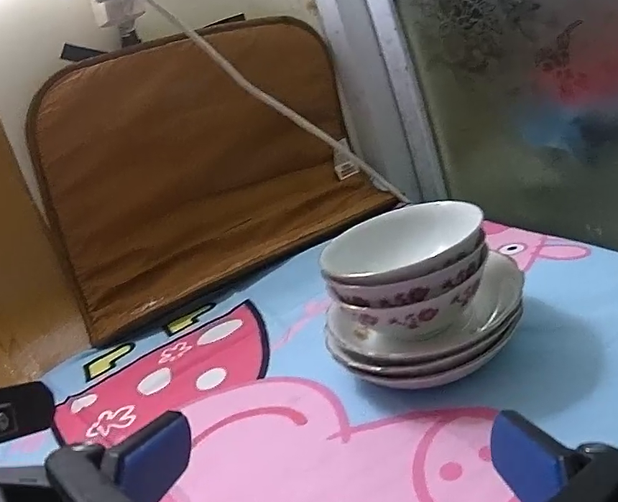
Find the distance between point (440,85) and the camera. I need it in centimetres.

61.5 cm.

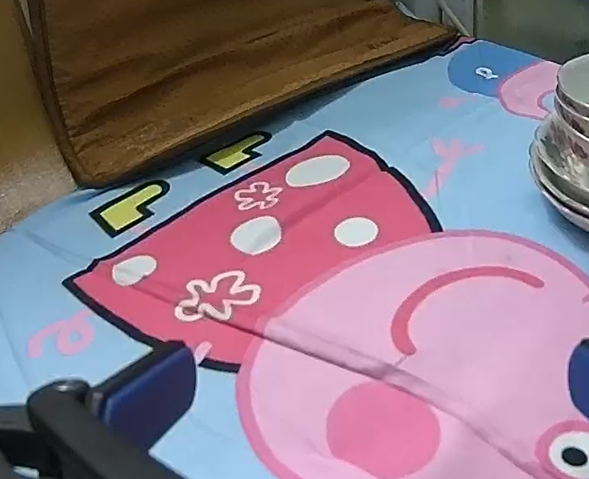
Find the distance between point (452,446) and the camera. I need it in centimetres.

20.9 cm.

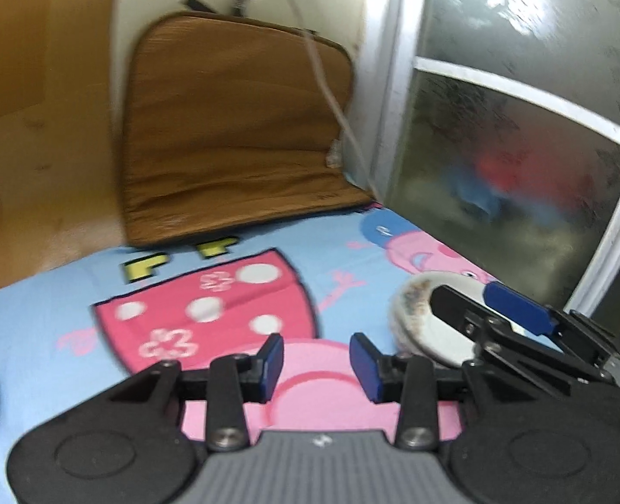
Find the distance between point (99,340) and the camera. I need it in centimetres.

21.8 cm.

